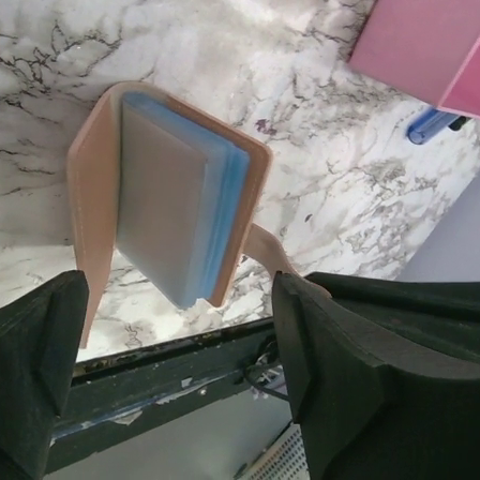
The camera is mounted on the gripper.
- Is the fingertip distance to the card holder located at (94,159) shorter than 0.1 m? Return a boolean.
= True
